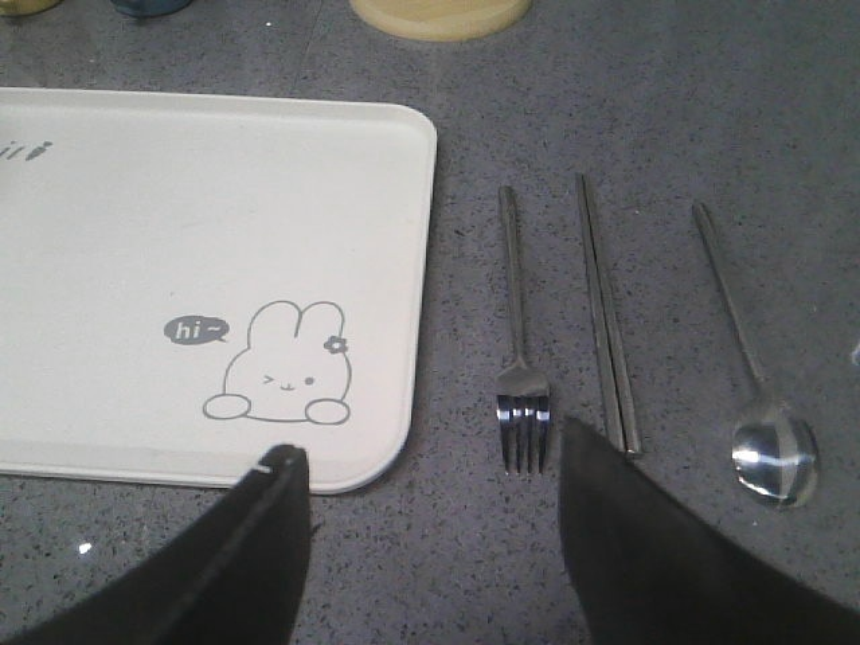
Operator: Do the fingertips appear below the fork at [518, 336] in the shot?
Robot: yes
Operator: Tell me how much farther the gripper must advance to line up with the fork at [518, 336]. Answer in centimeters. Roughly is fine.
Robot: 20
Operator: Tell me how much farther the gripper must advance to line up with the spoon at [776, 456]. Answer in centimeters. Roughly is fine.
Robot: 15
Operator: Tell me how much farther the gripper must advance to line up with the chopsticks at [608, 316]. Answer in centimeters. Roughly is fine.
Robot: 22
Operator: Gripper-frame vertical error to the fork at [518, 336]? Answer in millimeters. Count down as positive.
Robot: 57
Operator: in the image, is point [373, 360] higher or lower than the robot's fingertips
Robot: higher
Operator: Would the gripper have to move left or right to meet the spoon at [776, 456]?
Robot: right
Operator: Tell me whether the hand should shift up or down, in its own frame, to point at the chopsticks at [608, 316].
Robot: down
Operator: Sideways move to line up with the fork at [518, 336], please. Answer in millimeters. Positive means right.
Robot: 41
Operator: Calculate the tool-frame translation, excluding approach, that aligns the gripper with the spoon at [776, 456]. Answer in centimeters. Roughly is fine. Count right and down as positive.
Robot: (15, 9)
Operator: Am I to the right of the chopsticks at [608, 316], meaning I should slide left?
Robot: no
